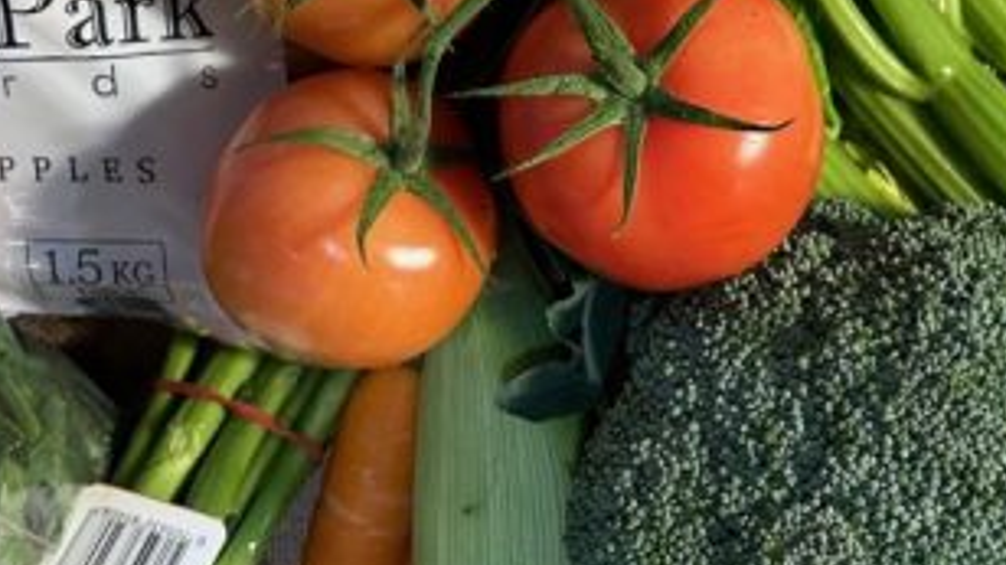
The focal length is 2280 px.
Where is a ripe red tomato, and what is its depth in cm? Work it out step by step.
Pixel: (677, 158)
Opposite edges: (566, 253), (785, 8)
Apparent size = √((785 − 566)² + (253 − 8)²) = 329 px
Actual size ≈ 6.6 cm
Depth = focal length × actual size ÷ apparent size = 2280 × 6.6 ÷ 329 = 45.7 cm
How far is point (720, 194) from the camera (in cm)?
45.1
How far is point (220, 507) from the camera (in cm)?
52.9
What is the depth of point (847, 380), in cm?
46.8
